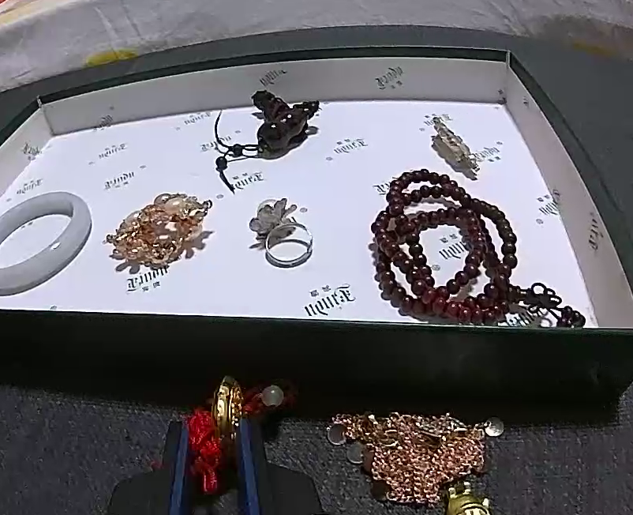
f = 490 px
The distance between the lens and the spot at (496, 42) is forty-two centimetres.
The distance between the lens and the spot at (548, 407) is fourteen centimetres.
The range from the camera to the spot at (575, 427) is thirteen centimetres.
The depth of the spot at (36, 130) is thirty-one centimetres.
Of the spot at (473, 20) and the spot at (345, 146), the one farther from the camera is the spot at (473, 20).
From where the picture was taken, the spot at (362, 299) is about eighteen centimetres away.
